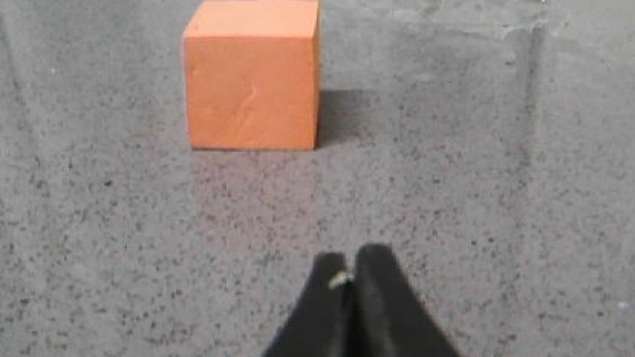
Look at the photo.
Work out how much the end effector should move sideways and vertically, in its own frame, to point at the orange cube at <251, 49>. 5.1 cm left; 3.0 cm down
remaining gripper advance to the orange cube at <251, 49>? around 23.8 cm
